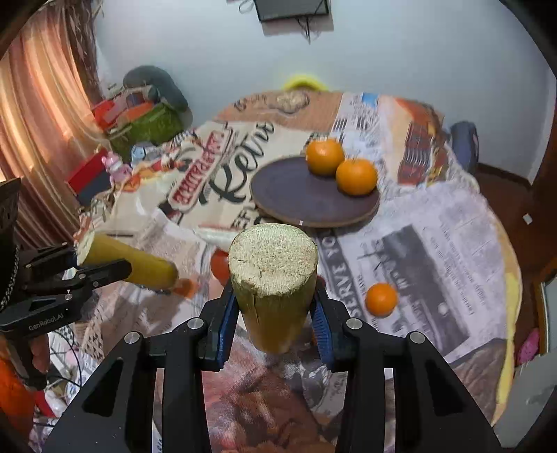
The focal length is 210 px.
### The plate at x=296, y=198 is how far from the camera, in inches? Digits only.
12.4

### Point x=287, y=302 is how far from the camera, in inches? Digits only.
3.1

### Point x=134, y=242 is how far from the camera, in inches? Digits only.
11.5

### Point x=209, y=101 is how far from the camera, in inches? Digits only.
52.0

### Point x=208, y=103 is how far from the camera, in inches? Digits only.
52.5

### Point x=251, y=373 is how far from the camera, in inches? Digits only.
6.5

